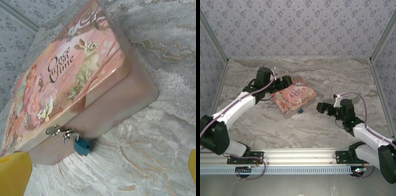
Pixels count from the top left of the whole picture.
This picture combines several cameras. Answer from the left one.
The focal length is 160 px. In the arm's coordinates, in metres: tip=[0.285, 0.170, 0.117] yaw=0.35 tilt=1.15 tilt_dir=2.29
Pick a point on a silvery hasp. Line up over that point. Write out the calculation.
Silvery hasp: at (58, 131)
Spot straight below the gripper: (174, 175)
Gap right in the image ≈ -0.104 m
Gap up in the image ≈ 0.053 m
Image right, in the arm's axes = (cos(yaw), sin(yaw)) = (cos(0.35), sin(0.35)) = (0.939, 0.343)
Image up, in the arm's axes = (-sin(yaw), cos(yaw)) = (-0.343, 0.939)
Move = gap right × image right + gap up × image up = -0.104 × (0.939, 0.343) + 0.053 × (-0.343, 0.939) = (-0.116, 0.014) m
New position = tip + move = (0.285, 0.170) + (-0.116, 0.014) = (0.169, 0.184) m
Distance to move = √((-0.116)² + 0.014²) = 0.117 m
Lined up already (within 0.02 m)? 0.117 ≥ 0.02, so no
